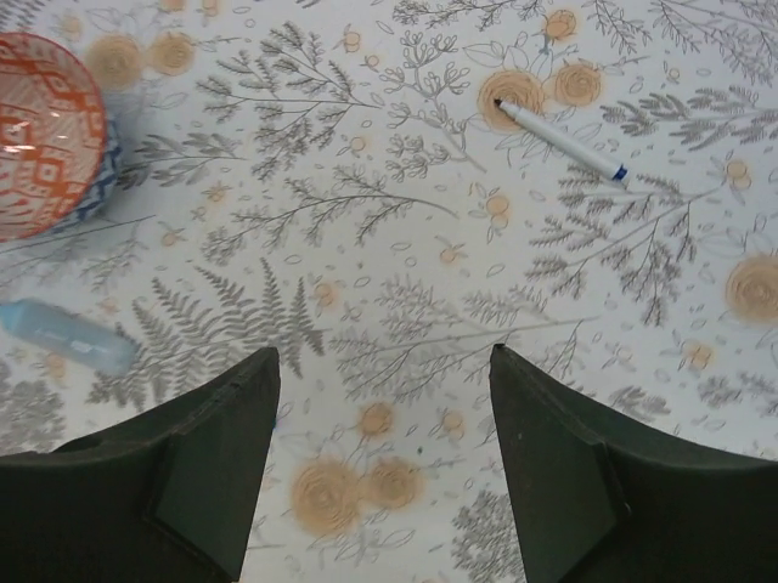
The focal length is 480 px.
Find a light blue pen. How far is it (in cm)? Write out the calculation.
Pixel: (67, 338)
Endpoints: (59, 352), (75, 314)
Size in pixels = √((75 − 59)² + (352 − 314)²) = 41 px
True size ≈ 2.5 cm
Depth = focal length × true size / size in pixels = 480 × 2.5 / 41 = 29.3 cm
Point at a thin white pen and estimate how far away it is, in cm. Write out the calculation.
Pixel: (562, 141)
Endpoints: (493, 102), (626, 178)
Size in pixels = √((626 − 493)² + (178 − 102)²) = 153 px
True size ≈ 8.9 cm
Depth = focal length × true size / size in pixels = 480 × 8.9 / 153 = 27.9 cm
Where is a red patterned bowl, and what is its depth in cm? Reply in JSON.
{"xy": [49, 128], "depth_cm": 30.1}
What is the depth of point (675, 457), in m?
0.07
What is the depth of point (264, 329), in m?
0.29
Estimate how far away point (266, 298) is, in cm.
29.5
